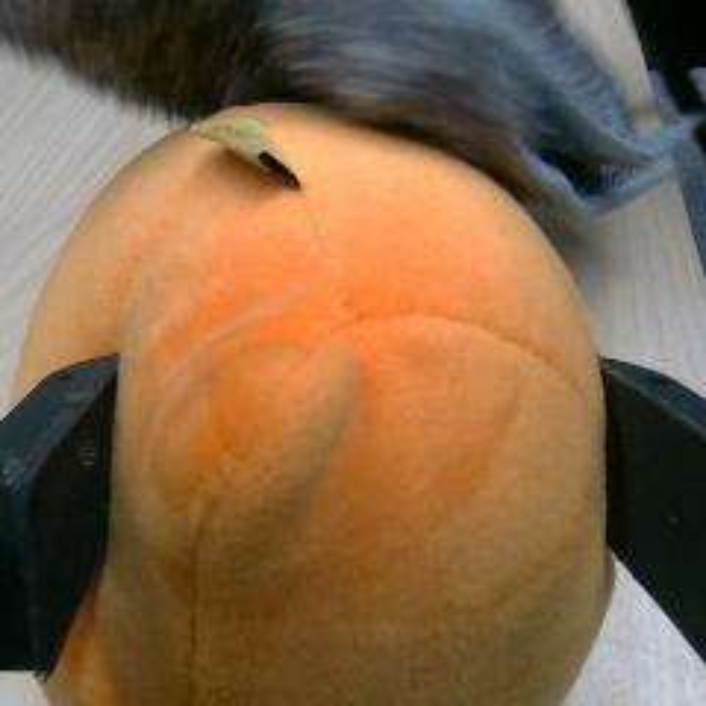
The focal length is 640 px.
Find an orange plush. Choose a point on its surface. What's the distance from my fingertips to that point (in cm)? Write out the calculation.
Where the fingertips would meet: at (348, 395), depth ≈ 11.4 cm
Orange plush: at (360, 557), depth ≈ 6.5 cm
Forward = object depth - fingertip depth = 6.5 - 11.4 = -4.9 cm
Right of the fingertips ≈ -0.3 cm
Down from the fingertips ≈ 1.3 cm
Straight-line distance = √(forward² + right² + down²) = √((-4.9)² + (-0.3)² + 1.3²) = 5.1 cm
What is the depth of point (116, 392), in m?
0.080
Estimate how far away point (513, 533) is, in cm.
6.8
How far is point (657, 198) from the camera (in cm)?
23.6
